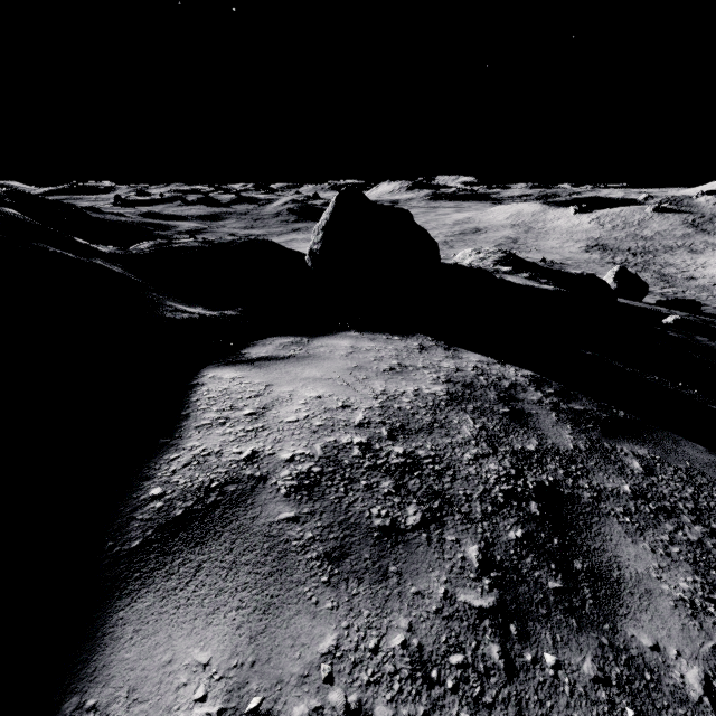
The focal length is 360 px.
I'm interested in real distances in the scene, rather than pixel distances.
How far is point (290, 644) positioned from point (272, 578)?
0.27m

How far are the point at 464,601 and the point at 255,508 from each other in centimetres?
109

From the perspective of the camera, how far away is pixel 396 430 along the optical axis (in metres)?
2.88

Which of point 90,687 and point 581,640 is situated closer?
point 90,687

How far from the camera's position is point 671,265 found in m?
65.4

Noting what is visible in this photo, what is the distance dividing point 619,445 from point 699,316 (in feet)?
106

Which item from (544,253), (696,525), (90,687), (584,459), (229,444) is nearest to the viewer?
(90,687)

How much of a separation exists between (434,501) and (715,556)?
190cm

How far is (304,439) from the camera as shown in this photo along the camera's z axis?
2.49 meters

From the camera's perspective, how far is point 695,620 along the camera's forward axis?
5.99ft

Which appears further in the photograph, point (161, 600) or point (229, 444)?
point (229, 444)

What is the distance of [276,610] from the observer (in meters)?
1.41

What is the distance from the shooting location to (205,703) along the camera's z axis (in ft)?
3.65

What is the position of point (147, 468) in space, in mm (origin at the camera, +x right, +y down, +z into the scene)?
(-1218, 637, 2068)

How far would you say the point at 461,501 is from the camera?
2.26 m

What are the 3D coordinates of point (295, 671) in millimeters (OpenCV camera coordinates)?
(-215, 1086, 1239)

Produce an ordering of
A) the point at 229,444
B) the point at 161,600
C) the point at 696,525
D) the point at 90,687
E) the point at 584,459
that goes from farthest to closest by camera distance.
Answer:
the point at 584,459 > the point at 696,525 > the point at 229,444 > the point at 161,600 > the point at 90,687

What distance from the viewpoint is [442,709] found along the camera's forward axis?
4.05 ft

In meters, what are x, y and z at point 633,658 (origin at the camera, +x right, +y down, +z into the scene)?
(1.20, 1.31, 1.56)

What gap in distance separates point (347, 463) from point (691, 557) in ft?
7.41

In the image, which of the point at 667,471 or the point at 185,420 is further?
the point at 667,471

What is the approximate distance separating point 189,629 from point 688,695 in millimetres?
2017

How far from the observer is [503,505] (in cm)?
232
